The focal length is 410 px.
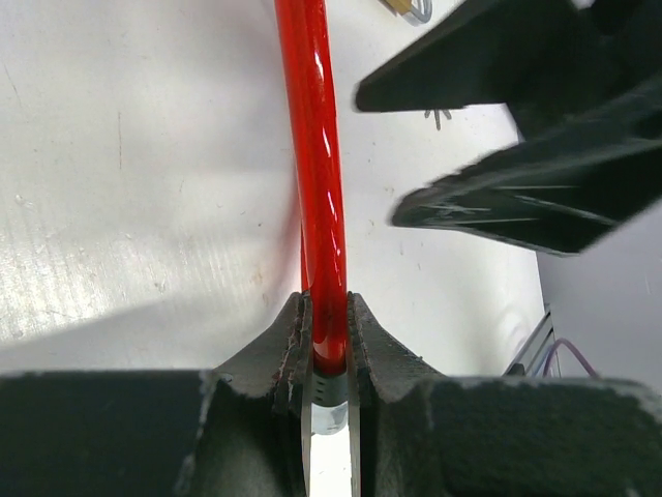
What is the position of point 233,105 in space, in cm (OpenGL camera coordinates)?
(-5.1, 7.7, -21.1)

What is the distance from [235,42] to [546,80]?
15.5cm

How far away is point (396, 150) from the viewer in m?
0.34

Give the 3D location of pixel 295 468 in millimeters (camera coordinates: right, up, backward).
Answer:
(-7, -40, -74)

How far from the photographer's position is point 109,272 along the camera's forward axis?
158mm

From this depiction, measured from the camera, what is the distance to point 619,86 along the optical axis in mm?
144

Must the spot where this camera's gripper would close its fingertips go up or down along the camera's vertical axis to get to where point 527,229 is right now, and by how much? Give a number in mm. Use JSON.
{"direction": "up", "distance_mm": 27}

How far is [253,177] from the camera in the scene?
0.715 ft

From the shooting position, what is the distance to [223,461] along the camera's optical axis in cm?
4.2

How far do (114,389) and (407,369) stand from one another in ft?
0.19

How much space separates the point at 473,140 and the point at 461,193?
379mm

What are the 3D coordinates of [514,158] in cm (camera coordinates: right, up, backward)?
(5.7, 2.9, -12.6)

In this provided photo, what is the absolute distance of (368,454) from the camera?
61 mm

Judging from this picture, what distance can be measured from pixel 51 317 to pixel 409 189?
0.893ft

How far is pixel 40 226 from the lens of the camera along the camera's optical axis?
142mm

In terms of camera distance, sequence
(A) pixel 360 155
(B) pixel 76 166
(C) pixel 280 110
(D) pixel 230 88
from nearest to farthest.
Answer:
(B) pixel 76 166
(D) pixel 230 88
(C) pixel 280 110
(A) pixel 360 155

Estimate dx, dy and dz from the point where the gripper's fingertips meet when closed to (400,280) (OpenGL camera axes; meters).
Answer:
(0.055, -0.004, -0.172)

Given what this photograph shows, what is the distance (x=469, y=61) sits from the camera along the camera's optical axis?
16.6 centimetres

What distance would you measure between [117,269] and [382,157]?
21.6 centimetres

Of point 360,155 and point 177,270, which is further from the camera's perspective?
point 360,155

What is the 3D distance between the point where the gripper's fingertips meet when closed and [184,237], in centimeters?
7.9

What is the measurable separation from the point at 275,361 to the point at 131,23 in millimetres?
169

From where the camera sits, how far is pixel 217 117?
0.20m

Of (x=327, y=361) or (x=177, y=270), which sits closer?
(x=327, y=361)

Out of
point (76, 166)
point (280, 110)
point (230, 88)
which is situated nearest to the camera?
point (76, 166)

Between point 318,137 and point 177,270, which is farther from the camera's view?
point 177,270

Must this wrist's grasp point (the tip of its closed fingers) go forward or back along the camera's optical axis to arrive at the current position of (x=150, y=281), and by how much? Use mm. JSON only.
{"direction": "forward", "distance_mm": 21}
